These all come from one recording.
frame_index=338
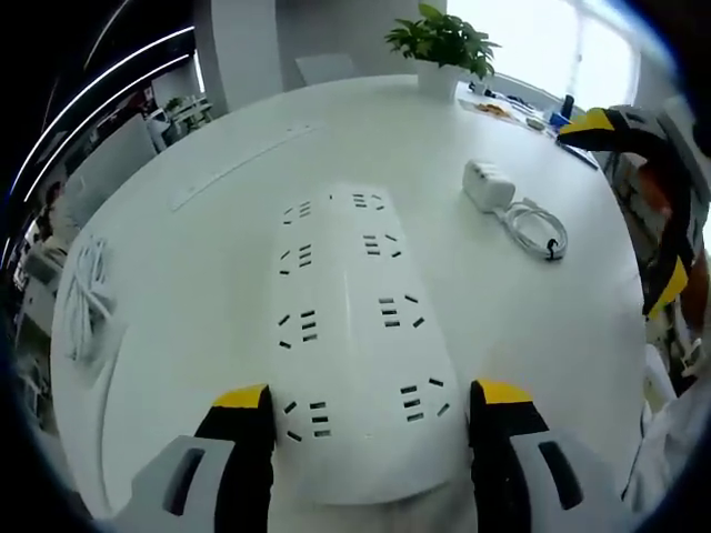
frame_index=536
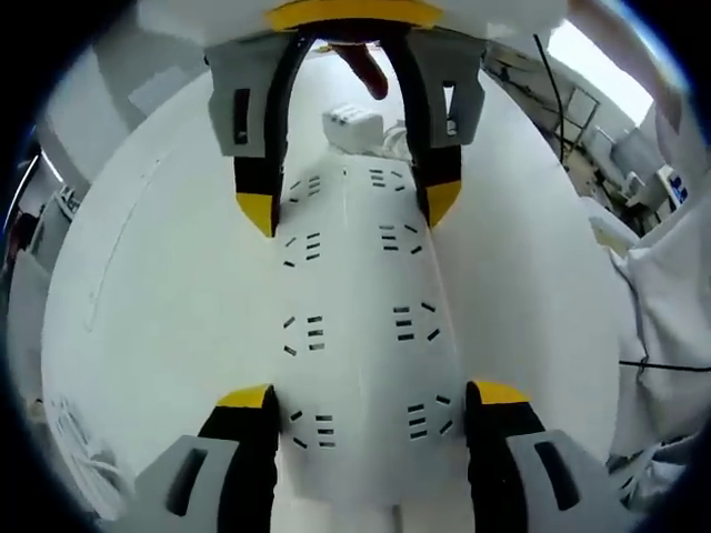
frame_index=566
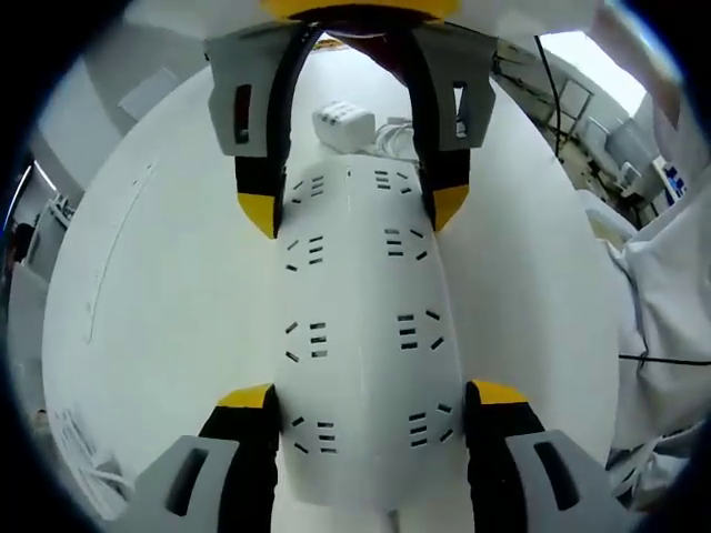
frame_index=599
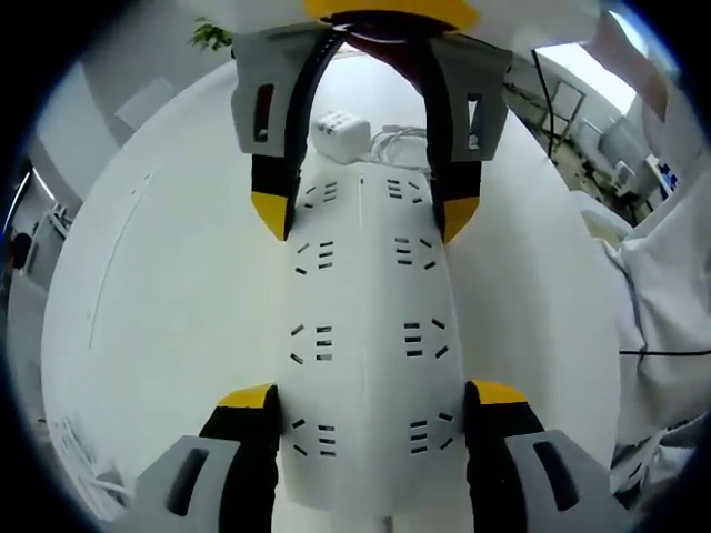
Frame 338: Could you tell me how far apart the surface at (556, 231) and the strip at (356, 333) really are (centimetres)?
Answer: roughly 23.1 cm
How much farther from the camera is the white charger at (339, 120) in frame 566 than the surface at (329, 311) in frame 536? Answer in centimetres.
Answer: 4.8 cm
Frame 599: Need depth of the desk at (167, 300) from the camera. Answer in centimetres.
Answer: roughly 14.0 cm
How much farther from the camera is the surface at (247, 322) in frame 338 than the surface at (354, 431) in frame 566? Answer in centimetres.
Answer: 6.1 cm
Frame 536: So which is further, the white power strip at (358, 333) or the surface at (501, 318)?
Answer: the surface at (501, 318)
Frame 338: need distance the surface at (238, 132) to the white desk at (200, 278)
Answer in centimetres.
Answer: roughly 42.4 cm
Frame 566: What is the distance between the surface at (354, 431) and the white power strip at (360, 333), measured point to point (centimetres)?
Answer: roughly 4.3 cm
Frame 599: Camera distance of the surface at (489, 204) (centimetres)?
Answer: roughly 17.0 cm
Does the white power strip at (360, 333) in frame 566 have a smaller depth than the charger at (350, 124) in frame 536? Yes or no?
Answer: yes
